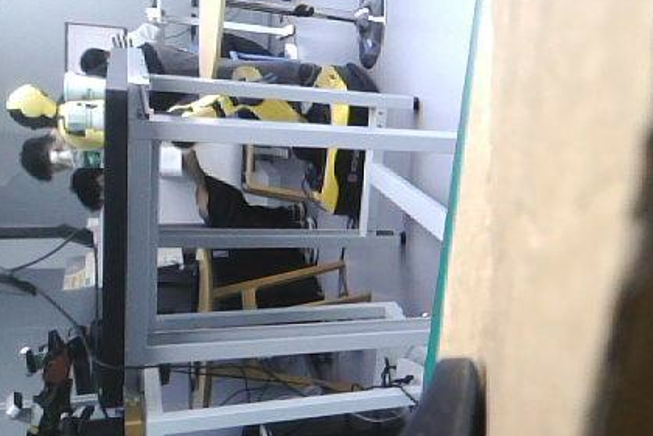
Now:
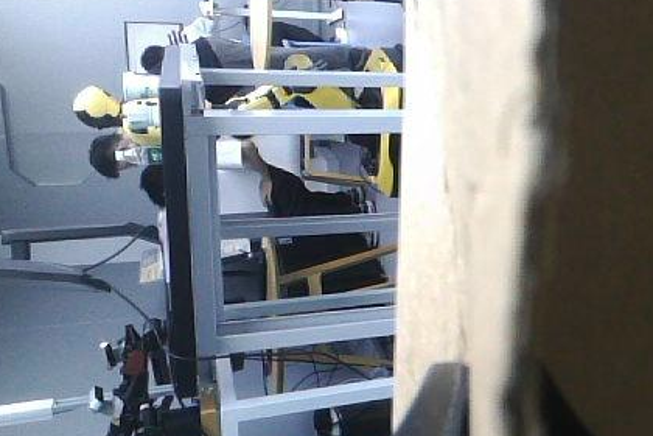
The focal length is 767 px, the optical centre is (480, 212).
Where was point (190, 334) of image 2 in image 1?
[119, 342]
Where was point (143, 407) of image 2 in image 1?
[63, 416]
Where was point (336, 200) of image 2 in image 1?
[276, 214]
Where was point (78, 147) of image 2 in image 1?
[7, 146]
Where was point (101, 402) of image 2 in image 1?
[20, 409]
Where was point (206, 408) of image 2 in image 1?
[130, 420]
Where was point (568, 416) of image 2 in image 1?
on the gripper
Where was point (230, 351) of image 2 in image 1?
[160, 361]
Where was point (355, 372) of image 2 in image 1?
[288, 389]
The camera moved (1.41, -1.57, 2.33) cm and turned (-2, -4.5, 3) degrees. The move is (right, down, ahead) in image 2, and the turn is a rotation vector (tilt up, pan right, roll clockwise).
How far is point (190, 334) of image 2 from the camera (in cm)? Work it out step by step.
Match in image 1: (119, 342)
Lens distortion: small
Corrected for the turn = (119, 342) rotated by (2, 4.5, -3) degrees = (198, 327)
Shift in x = 198 - 190 = 8 px, too small to triangulate
Depth ≈ 195.6 cm
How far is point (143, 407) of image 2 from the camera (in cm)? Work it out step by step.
Match in image 1: (63, 416)
Lens distortion: small
Corrected for the turn = (63, 416) rotated by (2, 4.5, -3) degrees = (151, 399)
Shift in x = 151 - 143 = 8 px, too small to triangulate
Depth ≈ 200.8 cm
